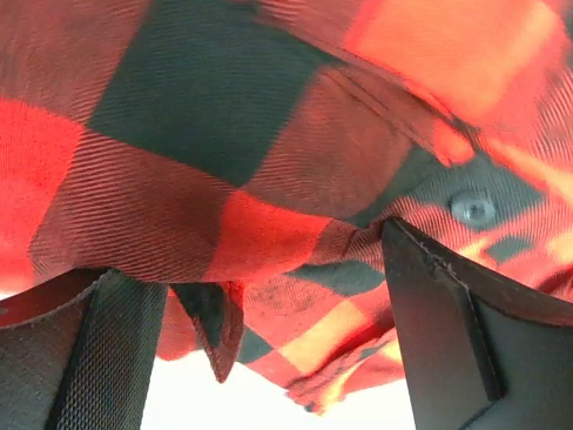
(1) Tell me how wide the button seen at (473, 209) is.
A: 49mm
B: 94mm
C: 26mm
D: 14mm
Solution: D
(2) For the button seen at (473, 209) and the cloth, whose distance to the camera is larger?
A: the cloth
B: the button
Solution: B
